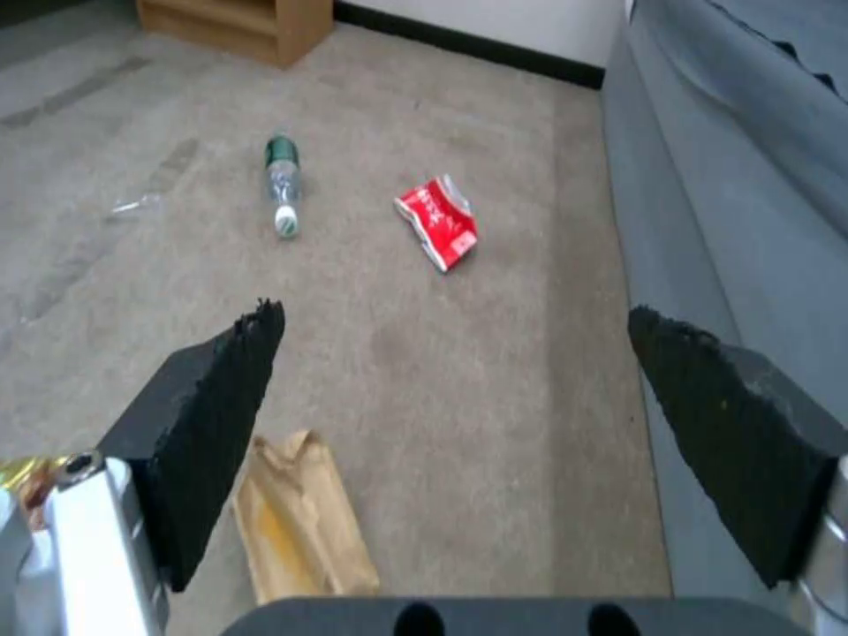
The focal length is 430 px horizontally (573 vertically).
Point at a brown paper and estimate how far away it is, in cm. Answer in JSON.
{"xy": [301, 537], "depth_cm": 34.1}
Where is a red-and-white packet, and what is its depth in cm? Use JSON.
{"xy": [434, 206], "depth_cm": 70.7}
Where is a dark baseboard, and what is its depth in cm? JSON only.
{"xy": [564, 69], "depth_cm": 127.3}
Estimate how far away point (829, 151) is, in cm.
30.2
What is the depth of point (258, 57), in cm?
106.6
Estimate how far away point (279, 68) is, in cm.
105.4
